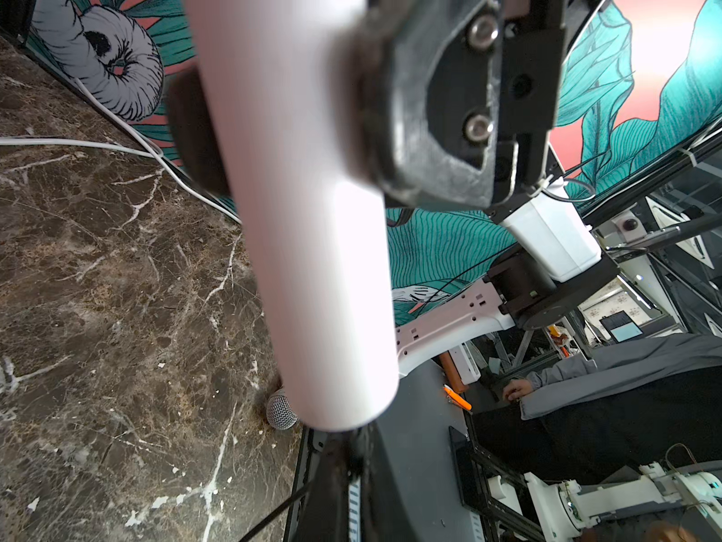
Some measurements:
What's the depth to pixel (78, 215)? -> 40.6 cm
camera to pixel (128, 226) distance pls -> 45.3 cm
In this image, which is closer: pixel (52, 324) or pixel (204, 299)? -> pixel (52, 324)
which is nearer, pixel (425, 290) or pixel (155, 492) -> pixel (155, 492)
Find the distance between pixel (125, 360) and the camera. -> 36.2 cm
